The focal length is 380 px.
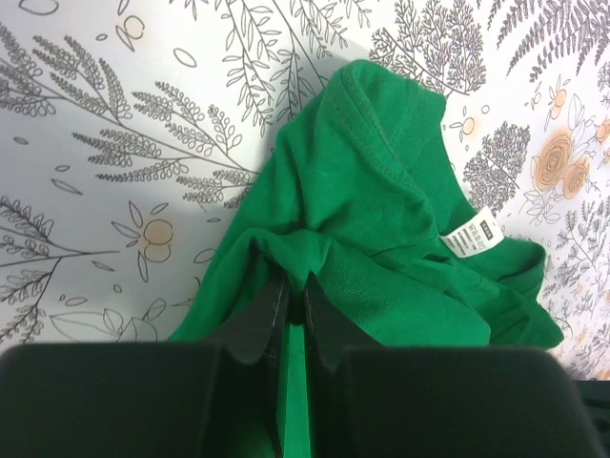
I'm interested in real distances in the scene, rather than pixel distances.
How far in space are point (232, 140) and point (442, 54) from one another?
10.7 centimetres

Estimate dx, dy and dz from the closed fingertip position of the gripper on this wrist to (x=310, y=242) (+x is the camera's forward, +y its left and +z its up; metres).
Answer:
(-0.010, -0.006, 0.014)

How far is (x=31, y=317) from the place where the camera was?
0.128 meters

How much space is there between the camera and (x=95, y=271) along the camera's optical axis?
0.436ft

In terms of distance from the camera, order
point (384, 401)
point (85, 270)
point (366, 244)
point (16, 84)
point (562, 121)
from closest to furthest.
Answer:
point (384, 401), point (16, 84), point (85, 270), point (366, 244), point (562, 121)

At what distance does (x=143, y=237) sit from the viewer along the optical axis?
0.448 feet

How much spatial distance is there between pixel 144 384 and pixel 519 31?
23.2 cm

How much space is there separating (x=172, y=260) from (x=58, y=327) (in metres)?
0.046

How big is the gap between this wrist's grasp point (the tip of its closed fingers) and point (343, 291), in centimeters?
2.1

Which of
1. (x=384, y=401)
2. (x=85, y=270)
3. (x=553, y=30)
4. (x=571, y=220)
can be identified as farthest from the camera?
(x=571, y=220)

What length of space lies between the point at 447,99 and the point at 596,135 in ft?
0.528

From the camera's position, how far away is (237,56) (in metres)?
0.128

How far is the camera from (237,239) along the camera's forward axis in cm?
13.3

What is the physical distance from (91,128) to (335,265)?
9.8 cm

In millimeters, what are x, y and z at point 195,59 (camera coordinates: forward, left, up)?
(122, 34, 57)

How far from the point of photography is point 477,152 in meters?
0.207

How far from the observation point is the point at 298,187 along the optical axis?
14.4 centimetres

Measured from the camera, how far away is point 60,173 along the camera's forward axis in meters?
0.116

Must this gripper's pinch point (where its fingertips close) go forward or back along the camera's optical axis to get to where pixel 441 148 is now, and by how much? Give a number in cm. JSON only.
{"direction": "forward", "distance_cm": 3.1}

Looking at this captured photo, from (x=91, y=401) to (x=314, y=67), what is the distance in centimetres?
13.9

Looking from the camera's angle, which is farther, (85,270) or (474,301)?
(474,301)

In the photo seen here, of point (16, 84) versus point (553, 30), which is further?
point (553, 30)

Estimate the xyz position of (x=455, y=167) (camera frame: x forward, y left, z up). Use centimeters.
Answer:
(20.3, -8.6, 3.5)

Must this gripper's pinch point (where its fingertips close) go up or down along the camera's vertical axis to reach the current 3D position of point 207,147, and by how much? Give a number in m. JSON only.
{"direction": "up", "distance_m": 0.049}

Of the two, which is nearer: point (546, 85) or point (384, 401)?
point (384, 401)

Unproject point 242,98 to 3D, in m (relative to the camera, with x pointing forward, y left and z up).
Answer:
(0.135, 0.020, 0.048)

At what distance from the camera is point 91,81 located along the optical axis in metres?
0.111
